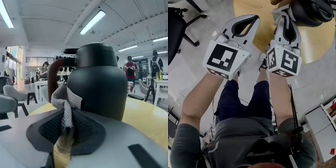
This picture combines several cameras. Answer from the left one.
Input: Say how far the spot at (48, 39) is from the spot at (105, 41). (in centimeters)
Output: roughly 315.5 centimeters
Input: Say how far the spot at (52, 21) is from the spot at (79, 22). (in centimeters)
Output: roughly 96.0 centimeters
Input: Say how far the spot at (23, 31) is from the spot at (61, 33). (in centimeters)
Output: roughly 165.9 centimeters
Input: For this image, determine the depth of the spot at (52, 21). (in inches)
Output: Roughly 52.3 inches from the viewpoint.
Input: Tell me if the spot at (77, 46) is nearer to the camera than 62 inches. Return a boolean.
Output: False
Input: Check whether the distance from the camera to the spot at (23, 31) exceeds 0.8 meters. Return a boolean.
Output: True
